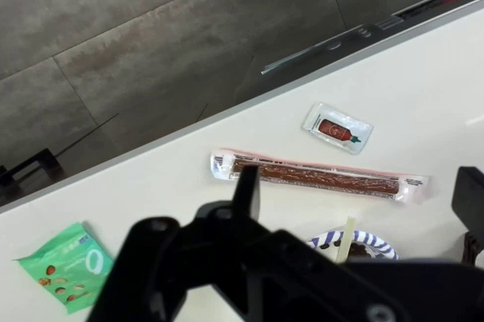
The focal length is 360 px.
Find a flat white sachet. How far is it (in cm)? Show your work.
Position in the image: (339, 127)
Endpoints: (307, 114), (366, 141)
Size in the image = sqrt((366 - 307)**2 + (141 - 114)**2) = 65 px
Actual size ~ 7.5 cm
Depth = focal length * actual size / size in the image = 360 * 7.5 / 65 = 41.5 cm
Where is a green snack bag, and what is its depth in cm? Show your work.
Position in the image: (70, 268)
Endpoints: (45, 289), (98, 241)
Size in the image = sqrt((98 - 45)**2 + (289 - 241)**2) = 72 px
Actual size ~ 8.6 cm
Depth = focal length * actual size / size in the image = 360 * 8.6 / 72 = 43.0 cm
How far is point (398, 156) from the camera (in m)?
0.424
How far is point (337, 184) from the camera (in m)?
0.417
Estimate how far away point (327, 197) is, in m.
0.437
